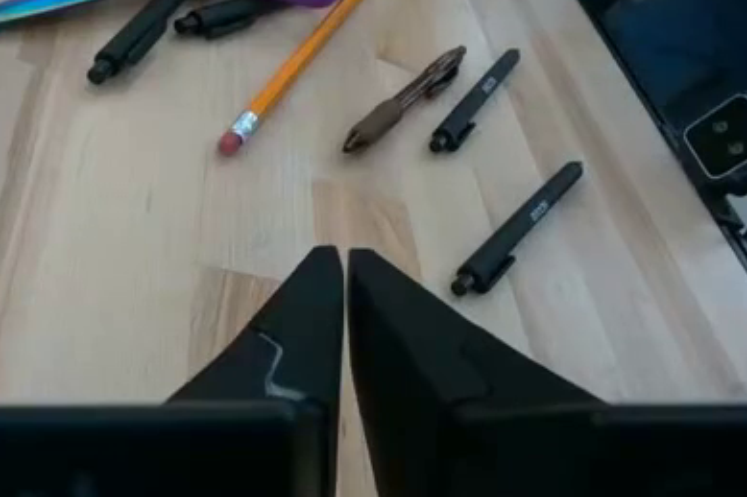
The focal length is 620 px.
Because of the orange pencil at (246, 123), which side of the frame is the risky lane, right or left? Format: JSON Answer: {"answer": "left"}
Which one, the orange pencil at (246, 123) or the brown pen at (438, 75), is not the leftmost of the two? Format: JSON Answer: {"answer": "the brown pen"}
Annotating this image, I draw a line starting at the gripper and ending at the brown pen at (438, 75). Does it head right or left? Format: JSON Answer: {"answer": "right"}
